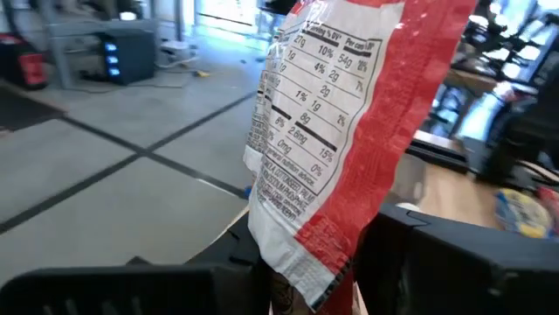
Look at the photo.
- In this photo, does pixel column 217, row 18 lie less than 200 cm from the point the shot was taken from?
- no
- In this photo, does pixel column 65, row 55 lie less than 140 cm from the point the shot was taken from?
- no
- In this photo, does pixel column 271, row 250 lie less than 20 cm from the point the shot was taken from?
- yes
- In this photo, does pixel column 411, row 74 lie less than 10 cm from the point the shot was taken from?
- yes
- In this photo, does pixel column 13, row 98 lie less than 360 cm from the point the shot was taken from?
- yes
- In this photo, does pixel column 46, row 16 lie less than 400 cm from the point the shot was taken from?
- yes
